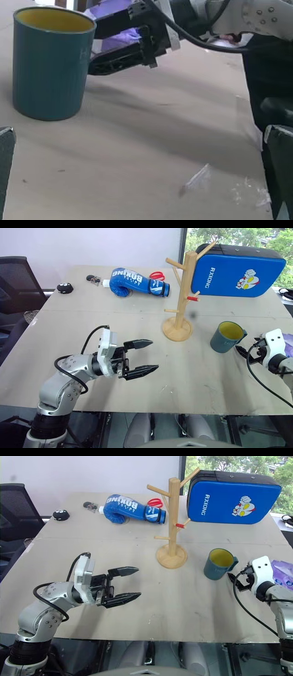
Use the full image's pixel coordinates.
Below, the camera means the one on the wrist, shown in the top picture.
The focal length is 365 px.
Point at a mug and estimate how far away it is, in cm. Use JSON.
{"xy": [50, 64], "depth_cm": 31.3}
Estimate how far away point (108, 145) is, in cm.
33.1
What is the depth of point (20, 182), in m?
0.268
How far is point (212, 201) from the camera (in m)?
0.291
